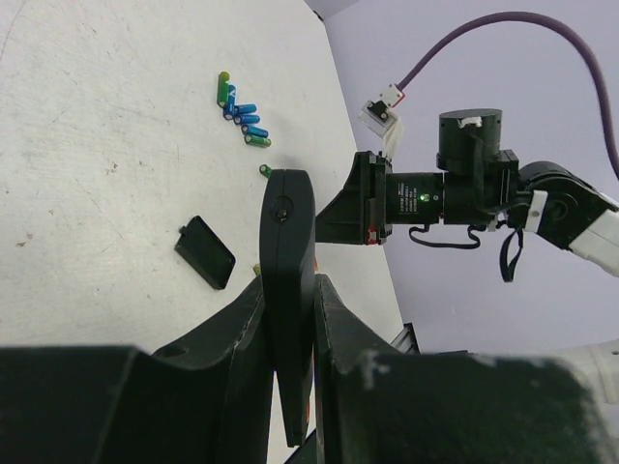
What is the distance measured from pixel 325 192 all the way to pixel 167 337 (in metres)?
0.384

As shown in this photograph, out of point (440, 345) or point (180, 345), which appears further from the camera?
point (440, 345)

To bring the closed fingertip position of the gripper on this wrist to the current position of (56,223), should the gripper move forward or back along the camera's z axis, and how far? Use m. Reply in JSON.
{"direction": "forward", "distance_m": 0.067}

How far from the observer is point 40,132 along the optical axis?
222 millimetres

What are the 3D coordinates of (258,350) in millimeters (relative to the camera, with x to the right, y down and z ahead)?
(-12, 27, 90)

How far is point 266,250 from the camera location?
88 millimetres

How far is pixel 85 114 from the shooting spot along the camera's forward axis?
0.252m

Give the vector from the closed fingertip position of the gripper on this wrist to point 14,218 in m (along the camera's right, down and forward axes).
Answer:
(-0.149, -0.026, 0.048)

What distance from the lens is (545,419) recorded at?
0.030m

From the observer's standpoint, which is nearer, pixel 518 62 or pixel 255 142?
pixel 255 142

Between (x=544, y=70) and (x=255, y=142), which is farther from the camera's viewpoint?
(x=544, y=70)

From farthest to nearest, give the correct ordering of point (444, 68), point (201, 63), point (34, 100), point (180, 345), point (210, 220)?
point (444, 68) → point (201, 63) → point (210, 220) → point (34, 100) → point (180, 345)

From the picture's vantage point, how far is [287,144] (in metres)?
0.524

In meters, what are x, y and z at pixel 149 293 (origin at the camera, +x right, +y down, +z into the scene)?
(-0.109, 0.039, 0.261)

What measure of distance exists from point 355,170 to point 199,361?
1.183 ft

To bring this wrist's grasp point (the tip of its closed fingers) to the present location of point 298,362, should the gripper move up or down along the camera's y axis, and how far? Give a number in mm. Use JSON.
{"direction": "down", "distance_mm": 18}

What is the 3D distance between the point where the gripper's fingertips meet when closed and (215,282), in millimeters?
182

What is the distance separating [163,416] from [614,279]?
84.6 centimetres

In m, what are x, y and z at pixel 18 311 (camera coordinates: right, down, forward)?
(-0.145, 0.038, 0.189)

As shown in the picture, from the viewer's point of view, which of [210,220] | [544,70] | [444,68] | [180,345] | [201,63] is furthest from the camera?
[444,68]

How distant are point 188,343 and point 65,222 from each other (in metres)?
0.187

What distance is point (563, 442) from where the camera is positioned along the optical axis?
0.095 feet

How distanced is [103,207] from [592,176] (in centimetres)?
78.2

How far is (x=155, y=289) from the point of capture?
0.876ft

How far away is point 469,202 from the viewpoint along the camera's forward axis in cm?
37.6

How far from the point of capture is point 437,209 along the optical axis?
390mm

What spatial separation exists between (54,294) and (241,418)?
0.607 ft
